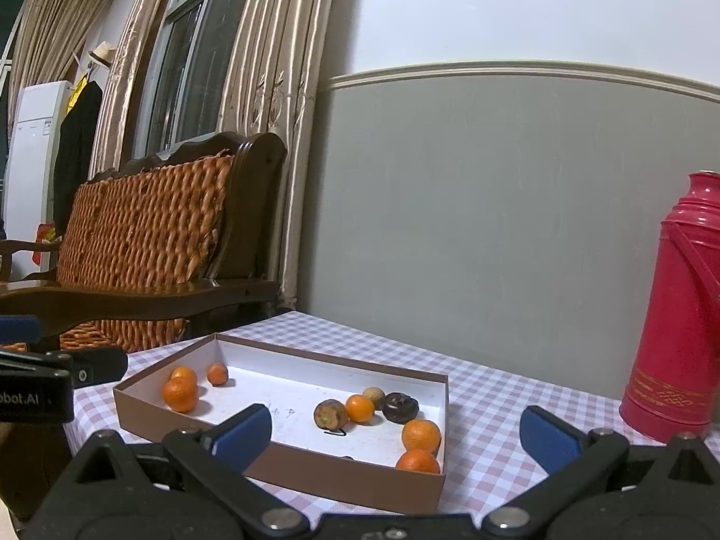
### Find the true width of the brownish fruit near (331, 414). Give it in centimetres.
That'd be about 3.9 cm.

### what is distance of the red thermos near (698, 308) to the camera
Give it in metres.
Around 0.376 m.

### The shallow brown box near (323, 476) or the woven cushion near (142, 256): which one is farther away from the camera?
the woven cushion

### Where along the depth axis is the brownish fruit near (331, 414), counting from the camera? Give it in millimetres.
I'd say 391 mm.

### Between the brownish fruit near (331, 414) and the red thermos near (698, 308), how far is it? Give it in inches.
roughly 18.1 in

